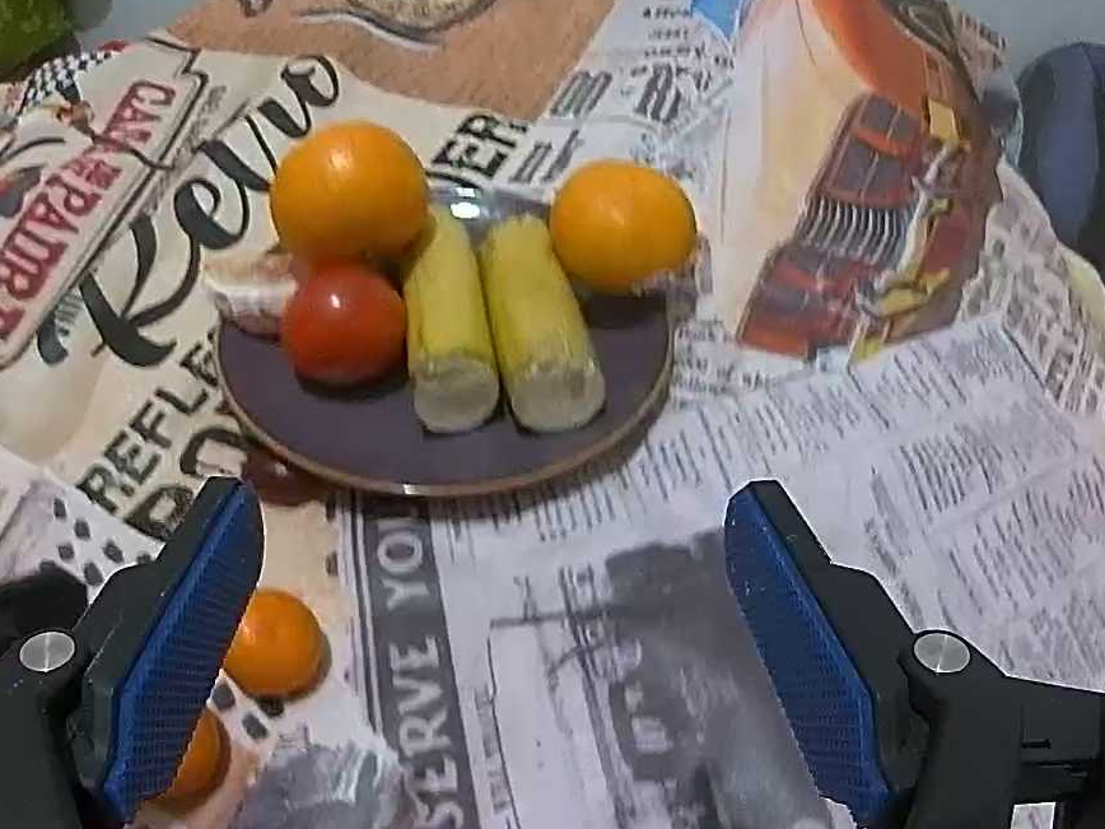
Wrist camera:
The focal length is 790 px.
Question: Suppose the image were accidentally flipped left-to-right. On which side of centre would the red tomato near (345, 320) then be, left or right?
Answer: right

Question: With 12 o'clock as straight ahead, which is closer to the direction of the dark round plate near (367, 441) for a viewer in front of the camera looking back at it: 9 o'clock or 3 o'clock?
Answer: 3 o'clock

